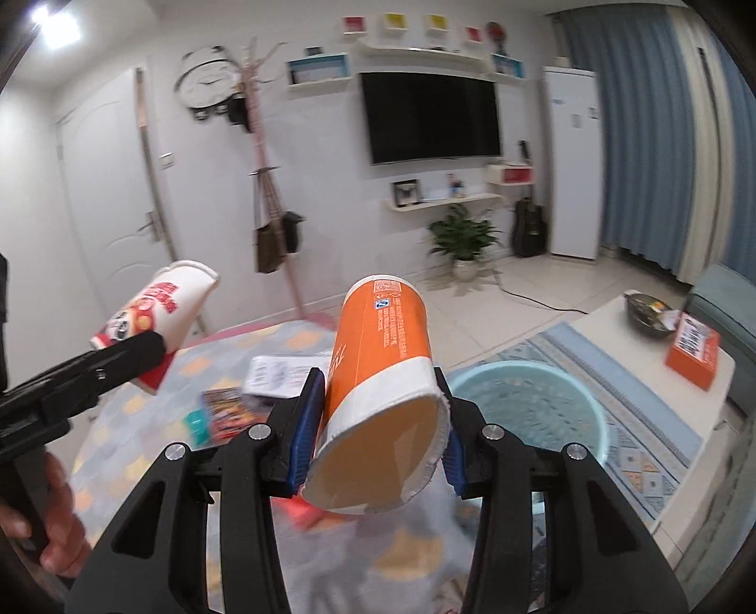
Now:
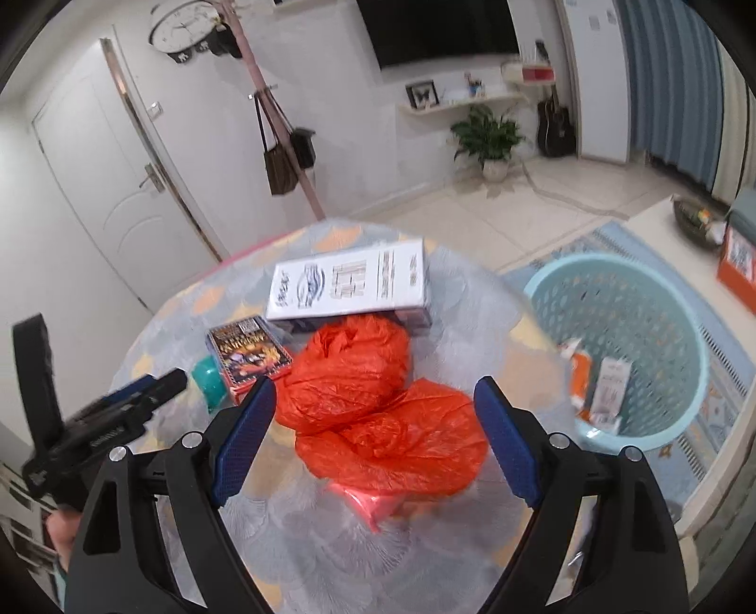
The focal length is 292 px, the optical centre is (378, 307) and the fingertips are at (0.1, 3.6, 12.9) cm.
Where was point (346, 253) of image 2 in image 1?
[308, 355]
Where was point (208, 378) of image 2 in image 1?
[195, 425]
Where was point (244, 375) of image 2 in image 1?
[228, 426]
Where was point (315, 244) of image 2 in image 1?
[286, 340]
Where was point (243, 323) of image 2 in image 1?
[227, 391]
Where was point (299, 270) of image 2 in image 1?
[273, 362]
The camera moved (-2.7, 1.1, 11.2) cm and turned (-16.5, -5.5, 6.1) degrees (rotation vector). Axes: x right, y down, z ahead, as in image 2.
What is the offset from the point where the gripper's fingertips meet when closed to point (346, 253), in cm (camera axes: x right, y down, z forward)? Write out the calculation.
Same point in image 1: (308, 355)
Lens distortion: too large to triangulate
Depth ≈ 22.7 cm
Right of the camera = (x − centre x) × depth ÷ focal length = (346 − 378) × 22.7 ÷ 292 = -2.5 cm
Down from the camera = (y − centre y) × depth ÷ focal length = (253 − 307) × 22.7 ÷ 292 = -4.2 cm
From the fingertips = (right, down, depth) − fingertips = (-2.5, -4.2, 22.7) − (0.1, 3.6, 12.9) = (-2.6, -7.8, 9.8) cm
Between the fingers? no
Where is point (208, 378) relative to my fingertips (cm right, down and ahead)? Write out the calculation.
Same point in image 1: (195, 425)
Lens distortion: too large to triangulate
Depth ≈ 21.7 cm
Right of the camera ≈ -14.8 cm
Down from the camera ≈ 6.2 cm
From the fingertips = (right, down, depth) − fingertips = (-14.8, 6.2, 21.7) − (0.1, 3.6, 12.9) = (-14.9, 2.6, 8.8) cm
Between the fingers? no
